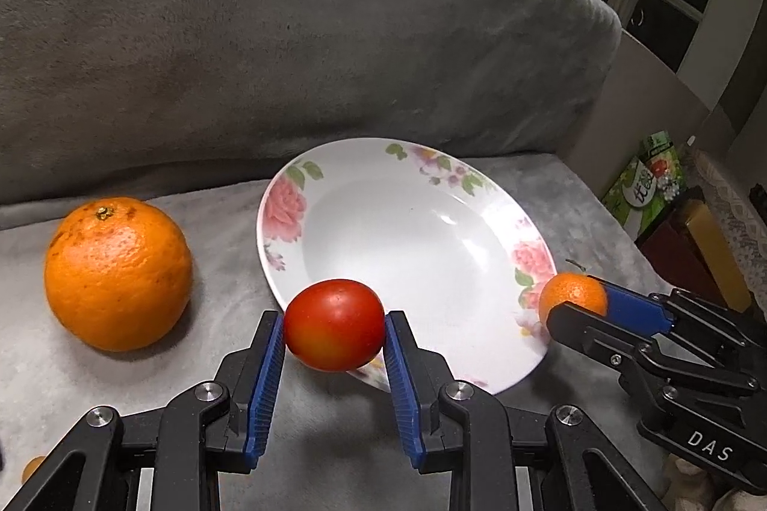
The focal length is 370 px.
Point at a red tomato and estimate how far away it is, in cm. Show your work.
Position in the image: (336, 319)
Opposite edges: (284, 325), (384, 325)
Size in pixels = 384 - 284 = 100 px
Real size ~ 3.1 cm
Distance = focal length * real size / size in pixels = 370 * 3.1 / 100 = 11.5 cm
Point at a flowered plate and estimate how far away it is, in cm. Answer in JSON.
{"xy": [403, 218], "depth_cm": 24.1}
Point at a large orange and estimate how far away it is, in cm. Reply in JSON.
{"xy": [118, 259], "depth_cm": 12.6}
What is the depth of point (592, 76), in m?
0.299
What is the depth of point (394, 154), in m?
0.252
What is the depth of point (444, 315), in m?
0.197
